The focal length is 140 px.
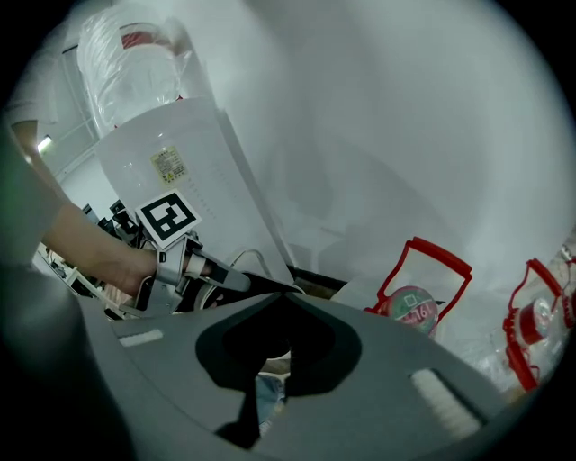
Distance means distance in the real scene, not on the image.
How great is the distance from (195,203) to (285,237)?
31.2 cm

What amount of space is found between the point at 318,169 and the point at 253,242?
28.4cm

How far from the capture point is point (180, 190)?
23.5 centimetres

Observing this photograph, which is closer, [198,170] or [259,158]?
[198,170]

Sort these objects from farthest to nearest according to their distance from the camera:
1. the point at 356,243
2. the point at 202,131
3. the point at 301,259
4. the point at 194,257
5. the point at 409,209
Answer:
the point at 301,259
the point at 356,243
the point at 202,131
the point at 409,209
the point at 194,257

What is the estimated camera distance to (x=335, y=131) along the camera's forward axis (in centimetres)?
19.4

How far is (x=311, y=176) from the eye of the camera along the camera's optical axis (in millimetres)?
281

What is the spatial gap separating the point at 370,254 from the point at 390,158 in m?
0.255

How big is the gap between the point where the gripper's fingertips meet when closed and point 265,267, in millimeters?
398

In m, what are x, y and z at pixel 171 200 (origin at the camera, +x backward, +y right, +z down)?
(-0.142, -0.152, -0.038)

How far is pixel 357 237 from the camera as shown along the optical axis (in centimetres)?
32.8

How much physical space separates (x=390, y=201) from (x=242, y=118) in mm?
365

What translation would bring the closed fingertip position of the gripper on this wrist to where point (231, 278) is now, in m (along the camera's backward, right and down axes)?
(-0.069, -0.072, 0.015)

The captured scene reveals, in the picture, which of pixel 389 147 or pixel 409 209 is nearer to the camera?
pixel 389 147

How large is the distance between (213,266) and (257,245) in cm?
27.3

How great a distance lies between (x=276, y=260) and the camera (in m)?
0.523

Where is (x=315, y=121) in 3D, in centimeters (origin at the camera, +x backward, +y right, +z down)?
(-19.7, 4.6, -18.9)

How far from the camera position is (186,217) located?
147 millimetres

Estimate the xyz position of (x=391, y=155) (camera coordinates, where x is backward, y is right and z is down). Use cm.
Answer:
(-17.3, 16.5, -12.1)

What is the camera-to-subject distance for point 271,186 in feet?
1.197

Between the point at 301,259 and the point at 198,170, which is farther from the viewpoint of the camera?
the point at 301,259

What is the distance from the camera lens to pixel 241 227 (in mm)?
375

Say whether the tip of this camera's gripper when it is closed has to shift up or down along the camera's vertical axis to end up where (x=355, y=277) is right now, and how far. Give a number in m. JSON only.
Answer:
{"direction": "down", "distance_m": 0.120}

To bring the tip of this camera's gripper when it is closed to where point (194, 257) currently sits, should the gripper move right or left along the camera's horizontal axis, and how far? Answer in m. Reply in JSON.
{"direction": "left", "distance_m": 0.110}

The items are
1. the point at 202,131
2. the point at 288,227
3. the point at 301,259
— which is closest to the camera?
the point at 202,131

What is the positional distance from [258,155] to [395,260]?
1.467ft

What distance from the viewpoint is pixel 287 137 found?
9.61 inches
